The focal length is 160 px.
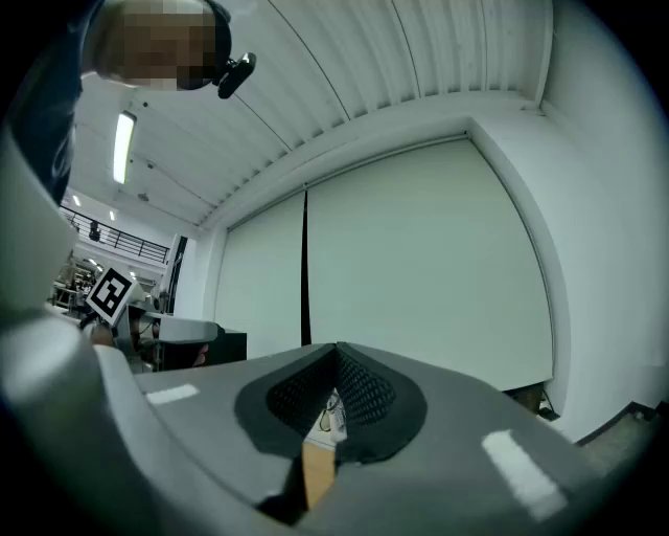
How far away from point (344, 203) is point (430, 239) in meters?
0.762

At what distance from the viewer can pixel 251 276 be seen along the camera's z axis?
1691 mm

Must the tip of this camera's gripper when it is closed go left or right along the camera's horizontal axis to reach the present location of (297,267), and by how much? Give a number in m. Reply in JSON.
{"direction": "left", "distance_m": 0.327}

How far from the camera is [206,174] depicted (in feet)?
5.183

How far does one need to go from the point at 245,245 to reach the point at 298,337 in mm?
1431

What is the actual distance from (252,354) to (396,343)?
141.0 centimetres

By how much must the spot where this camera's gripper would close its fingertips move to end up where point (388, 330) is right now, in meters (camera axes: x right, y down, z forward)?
(0.344, 0.356, 0.812)

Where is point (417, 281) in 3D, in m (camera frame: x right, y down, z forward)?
(0.510, 0.099, 0.900)

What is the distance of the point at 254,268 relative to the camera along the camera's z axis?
5.564ft

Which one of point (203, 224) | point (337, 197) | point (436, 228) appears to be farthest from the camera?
point (203, 224)

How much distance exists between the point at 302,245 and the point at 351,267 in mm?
541

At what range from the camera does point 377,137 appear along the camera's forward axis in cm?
106.9

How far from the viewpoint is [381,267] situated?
40.94 inches

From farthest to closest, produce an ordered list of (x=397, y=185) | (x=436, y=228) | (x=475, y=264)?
1. (x=397, y=185)
2. (x=436, y=228)
3. (x=475, y=264)

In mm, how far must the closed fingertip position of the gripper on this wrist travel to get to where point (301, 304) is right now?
1229

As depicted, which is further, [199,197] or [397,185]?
[199,197]

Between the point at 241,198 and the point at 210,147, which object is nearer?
the point at 210,147

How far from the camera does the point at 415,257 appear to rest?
0.937m

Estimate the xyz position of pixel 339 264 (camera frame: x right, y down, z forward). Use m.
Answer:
(0.036, -0.005, 1.210)

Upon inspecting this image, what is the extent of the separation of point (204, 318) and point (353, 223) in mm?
2396

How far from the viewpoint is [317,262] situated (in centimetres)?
132.1

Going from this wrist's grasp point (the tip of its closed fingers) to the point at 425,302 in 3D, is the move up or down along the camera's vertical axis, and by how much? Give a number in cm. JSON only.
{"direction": "down", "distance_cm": 16.7}

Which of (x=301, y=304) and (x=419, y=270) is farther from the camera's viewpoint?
(x=301, y=304)

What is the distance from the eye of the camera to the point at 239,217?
208.6 centimetres

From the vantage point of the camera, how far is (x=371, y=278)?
1.053m

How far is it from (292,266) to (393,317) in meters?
0.963

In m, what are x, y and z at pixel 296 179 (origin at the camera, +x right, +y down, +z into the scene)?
(-0.403, -0.902, 1.521)
